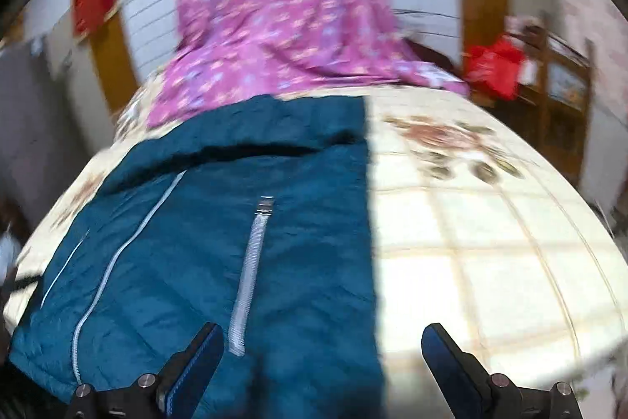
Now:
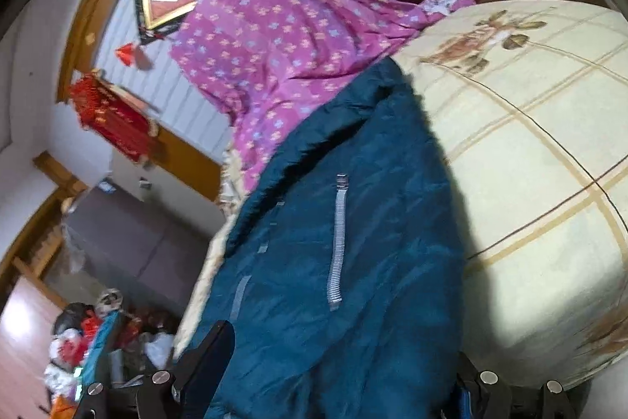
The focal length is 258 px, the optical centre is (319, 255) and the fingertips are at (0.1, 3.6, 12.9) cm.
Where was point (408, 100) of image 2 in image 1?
[364, 163]
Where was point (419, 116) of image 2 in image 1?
[367, 183]
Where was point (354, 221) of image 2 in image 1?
[268, 267]
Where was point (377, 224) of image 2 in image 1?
[296, 294]
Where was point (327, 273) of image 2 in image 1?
[229, 312]
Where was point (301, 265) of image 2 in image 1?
[202, 282]
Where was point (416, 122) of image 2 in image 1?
[364, 197]
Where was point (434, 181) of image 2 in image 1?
[369, 287]
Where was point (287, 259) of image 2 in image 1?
[183, 262]
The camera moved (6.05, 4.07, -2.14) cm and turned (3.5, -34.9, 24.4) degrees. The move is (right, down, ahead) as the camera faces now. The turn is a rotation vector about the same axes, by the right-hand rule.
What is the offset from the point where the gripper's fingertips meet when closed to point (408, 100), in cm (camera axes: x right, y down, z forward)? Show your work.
In image 1: (364, 163)
Lens distortion: too large to triangulate
Depth: about 24.6 cm
Right of the camera: about 10.2 cm
Down from the camera: about -17.8 cm
Offset = (right, down, depth) - fingertips = (10.2, -17.8, 24.6) - (0.1, 3.6, 12.9) = (10.1, -21.4, 11.7) cm
Would the fingertips close on that exact spot? no
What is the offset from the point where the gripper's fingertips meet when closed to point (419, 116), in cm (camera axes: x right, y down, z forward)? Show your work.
In image 1: (367, 183)
Lens distortion: too large to triangulate
Depth: about 21.8 cm
Right of the camera: about 10.0 cm
Down from the camera: about -13.9 cm
Offset = (right, down, depth) - fingertips = (10.0, -13.9, 21.8) - (0.1, 3.6, 12.9) = (9.9, -17.5, 8.9) cm
Would the fingertips close on that exact spot? no
